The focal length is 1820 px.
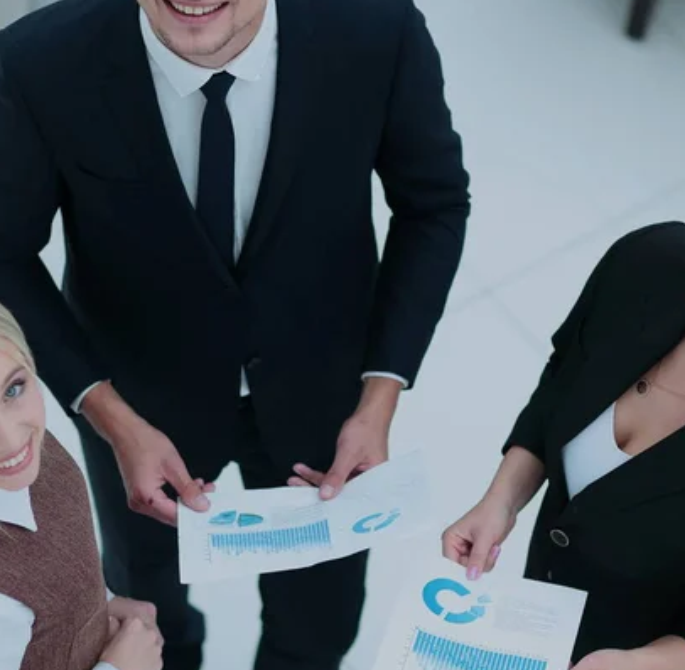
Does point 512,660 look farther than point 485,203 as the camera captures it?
No

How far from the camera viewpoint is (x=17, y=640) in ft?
7.63

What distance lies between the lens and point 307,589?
3276 mm

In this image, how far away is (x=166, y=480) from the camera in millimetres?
2799

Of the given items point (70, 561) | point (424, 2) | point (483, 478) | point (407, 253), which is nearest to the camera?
point (70, 561)

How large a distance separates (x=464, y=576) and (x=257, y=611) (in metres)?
1.12

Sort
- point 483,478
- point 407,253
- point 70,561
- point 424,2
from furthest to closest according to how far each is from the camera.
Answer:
point 424,2
point 483,478
point 407,253
point 70,561

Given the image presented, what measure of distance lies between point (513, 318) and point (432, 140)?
5.19 ft

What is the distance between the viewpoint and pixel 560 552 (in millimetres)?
2743

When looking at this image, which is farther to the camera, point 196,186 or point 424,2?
point 424,2

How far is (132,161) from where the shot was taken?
8.47 feet

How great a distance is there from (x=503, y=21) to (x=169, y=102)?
2329 millimetres

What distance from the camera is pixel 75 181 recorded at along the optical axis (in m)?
2.62

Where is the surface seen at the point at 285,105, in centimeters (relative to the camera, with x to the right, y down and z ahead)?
(-8, -33, 258)

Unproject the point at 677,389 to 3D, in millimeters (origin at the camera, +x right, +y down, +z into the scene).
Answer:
(476, 77, 2578)

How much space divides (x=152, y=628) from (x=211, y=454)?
15.6 inches

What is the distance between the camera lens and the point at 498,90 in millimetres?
4621

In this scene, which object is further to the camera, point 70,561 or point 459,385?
point 459,385

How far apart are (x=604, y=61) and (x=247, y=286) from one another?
7.31 feet

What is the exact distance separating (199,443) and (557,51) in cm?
208

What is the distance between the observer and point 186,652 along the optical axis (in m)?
3.49

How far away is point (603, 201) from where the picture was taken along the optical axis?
4.45 meters

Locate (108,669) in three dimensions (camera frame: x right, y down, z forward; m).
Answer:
(-0.33, 0.47, 2.58)
